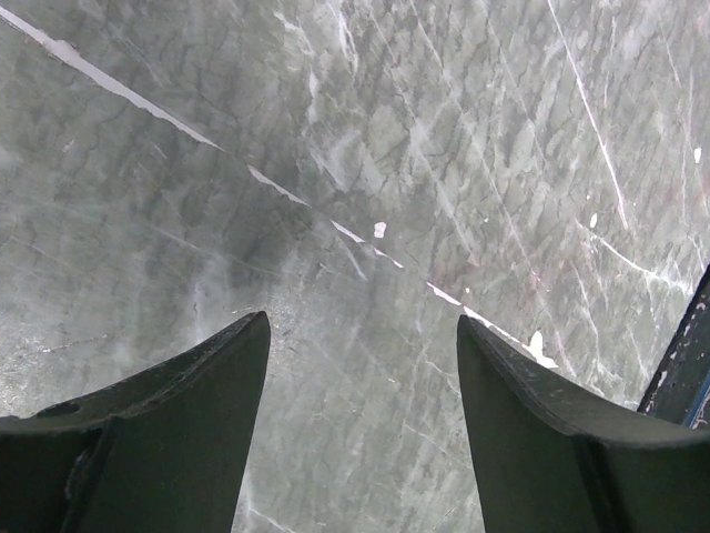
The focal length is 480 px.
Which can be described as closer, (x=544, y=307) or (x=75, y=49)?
(x=75, y=49)

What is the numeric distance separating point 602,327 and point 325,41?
0.237 meters

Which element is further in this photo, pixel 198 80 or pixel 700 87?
pixel 700 87

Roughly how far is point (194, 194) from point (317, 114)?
0.186 feet

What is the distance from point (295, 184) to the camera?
192 millimetres

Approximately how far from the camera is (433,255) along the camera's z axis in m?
0.228

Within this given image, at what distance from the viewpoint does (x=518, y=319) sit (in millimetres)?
261

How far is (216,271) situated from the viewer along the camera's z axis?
0.608ft

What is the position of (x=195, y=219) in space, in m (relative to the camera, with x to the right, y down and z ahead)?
(-0.058, -0.017, 0.178)

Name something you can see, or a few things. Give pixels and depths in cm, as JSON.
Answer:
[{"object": "marble table", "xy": [134, 167], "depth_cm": 16.7}]

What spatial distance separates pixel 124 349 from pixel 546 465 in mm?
155

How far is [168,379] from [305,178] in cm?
11.6

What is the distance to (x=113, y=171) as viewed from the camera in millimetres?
164

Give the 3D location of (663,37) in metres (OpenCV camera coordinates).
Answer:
(0.182, -0.135, 0.270)

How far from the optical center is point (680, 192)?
306 millimetres

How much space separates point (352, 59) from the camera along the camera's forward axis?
0.192 meters

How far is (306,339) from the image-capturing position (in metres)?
0.207

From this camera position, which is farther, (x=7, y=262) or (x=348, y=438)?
(x=348, y=438)
